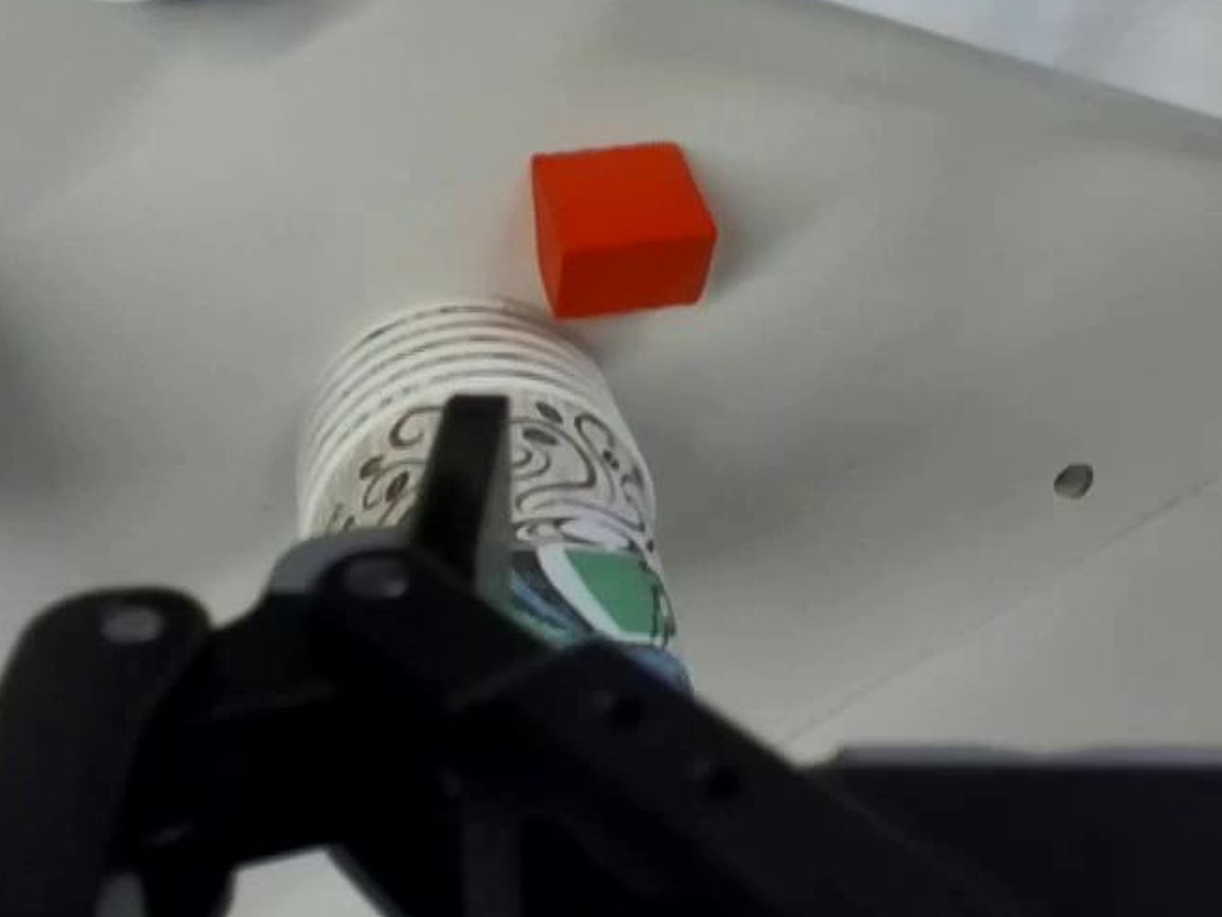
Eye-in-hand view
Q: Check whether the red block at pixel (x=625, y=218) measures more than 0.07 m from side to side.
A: no
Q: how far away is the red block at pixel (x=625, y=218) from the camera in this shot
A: 34.4 cm
